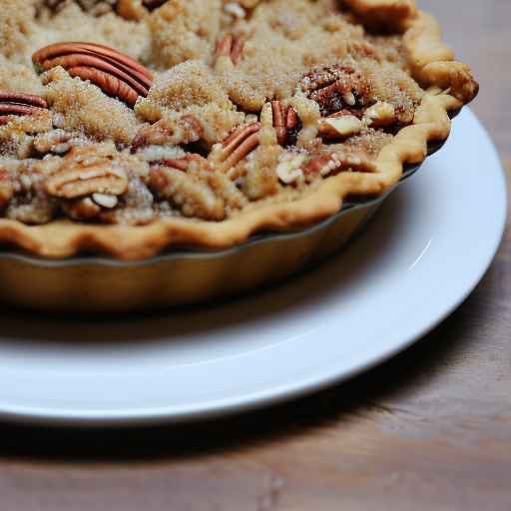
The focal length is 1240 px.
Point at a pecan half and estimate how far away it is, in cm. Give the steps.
Position in the image: (98, 68)
Edge pixels: (37, 51), (152, 85)
Apparent size = sqrt((152 - 37)**2 + (85 - 51)**2) = 120 px
Actual size ~ 3.4 cm
Depth = focal length * actual size / apparent size = 1240 * 3.4 / 120 = 35.1 cm
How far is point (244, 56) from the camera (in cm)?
37.1
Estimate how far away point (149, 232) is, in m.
0.301
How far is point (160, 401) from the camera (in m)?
0.299
